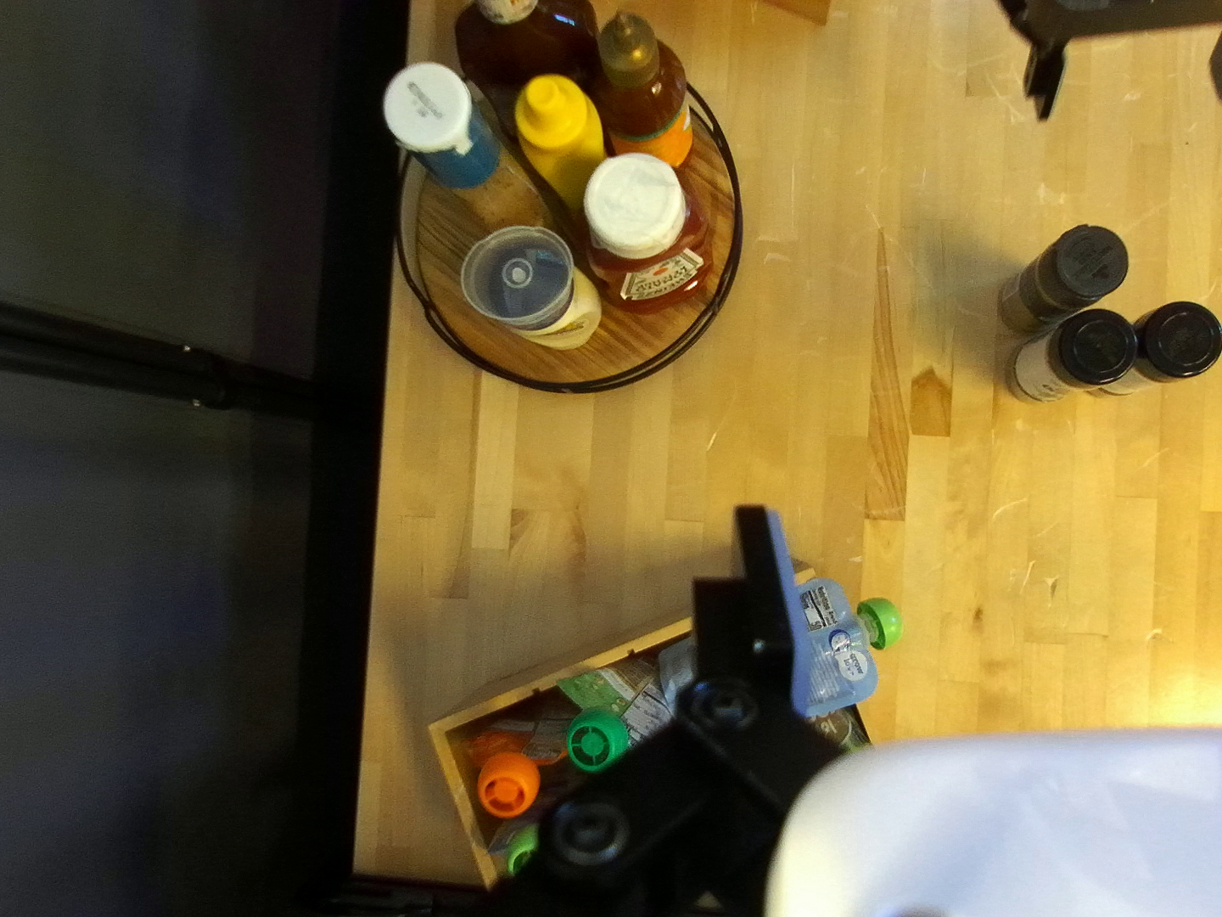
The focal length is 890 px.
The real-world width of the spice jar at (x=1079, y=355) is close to 4.1 cm.
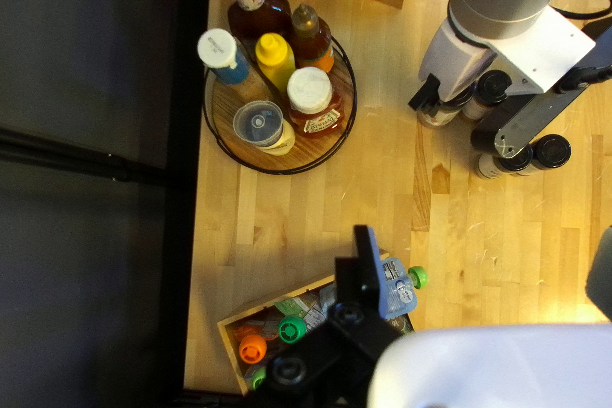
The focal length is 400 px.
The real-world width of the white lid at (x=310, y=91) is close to 5.2 cm.
